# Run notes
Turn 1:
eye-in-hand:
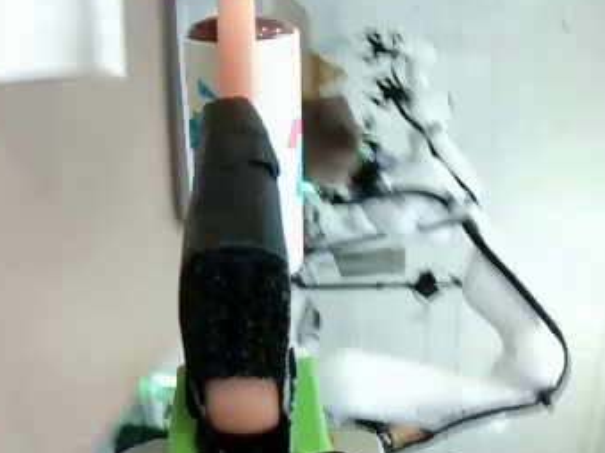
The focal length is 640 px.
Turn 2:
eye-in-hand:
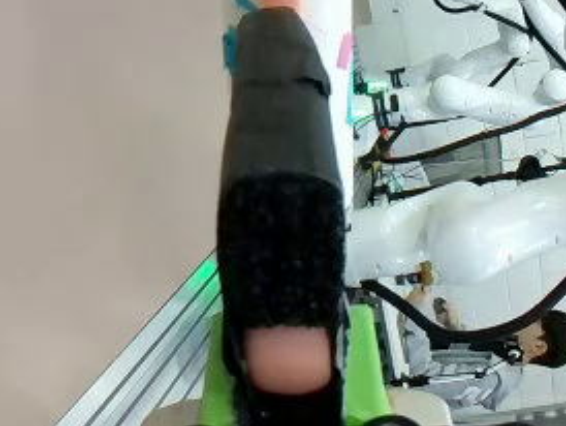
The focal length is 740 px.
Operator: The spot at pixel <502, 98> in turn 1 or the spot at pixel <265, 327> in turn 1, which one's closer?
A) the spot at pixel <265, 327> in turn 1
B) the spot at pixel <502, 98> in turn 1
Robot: A
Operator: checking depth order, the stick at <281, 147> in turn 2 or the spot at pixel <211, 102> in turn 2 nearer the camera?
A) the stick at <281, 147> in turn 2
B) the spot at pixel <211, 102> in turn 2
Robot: A
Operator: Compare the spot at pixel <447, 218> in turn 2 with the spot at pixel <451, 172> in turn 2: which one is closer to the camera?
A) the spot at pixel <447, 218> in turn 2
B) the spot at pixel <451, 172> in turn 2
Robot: A
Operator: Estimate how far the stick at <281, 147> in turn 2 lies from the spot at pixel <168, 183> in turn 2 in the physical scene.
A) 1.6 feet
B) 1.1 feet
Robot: A
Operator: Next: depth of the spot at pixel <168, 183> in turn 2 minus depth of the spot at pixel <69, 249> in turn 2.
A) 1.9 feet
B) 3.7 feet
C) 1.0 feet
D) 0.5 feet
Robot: D
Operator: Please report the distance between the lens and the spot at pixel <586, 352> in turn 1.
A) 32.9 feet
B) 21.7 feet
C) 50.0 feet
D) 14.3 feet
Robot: D
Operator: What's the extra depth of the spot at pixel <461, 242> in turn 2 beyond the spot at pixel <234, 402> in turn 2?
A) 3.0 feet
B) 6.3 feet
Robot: A
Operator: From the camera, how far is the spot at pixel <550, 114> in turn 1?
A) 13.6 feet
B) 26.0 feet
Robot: A
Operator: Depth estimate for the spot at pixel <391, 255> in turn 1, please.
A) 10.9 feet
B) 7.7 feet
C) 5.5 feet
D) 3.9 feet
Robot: A
